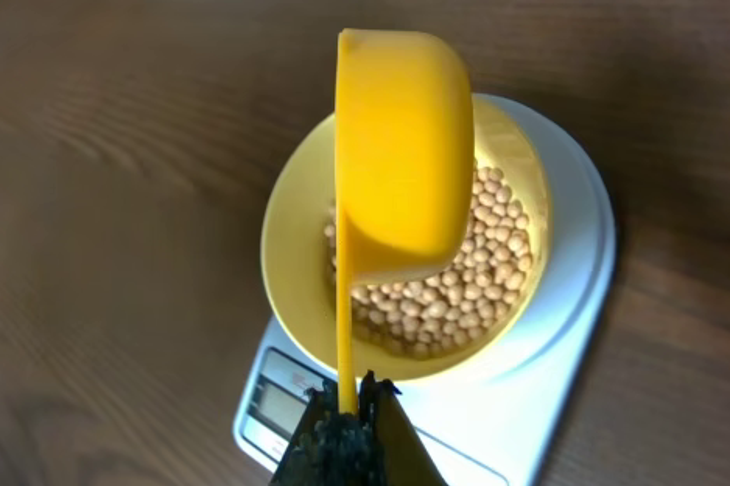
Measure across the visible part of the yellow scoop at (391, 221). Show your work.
Physical size ≈ 2.8 cm
Endpoints: (336, 221), (466, 221)
Size in the image = 466 - 336 = 130 px
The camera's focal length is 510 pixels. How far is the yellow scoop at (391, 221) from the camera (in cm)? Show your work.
Depth = focal length × physical size / size in the image = 510 × 2.8 / 130 = 11.0 cm
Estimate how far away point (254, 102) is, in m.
0.369
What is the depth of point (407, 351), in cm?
21.8
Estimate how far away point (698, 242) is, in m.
0.215
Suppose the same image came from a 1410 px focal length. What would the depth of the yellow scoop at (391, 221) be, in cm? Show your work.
Depth = focal length × physical size / size in the image = 1410 × 2.8 / 130 = 30.4 cm
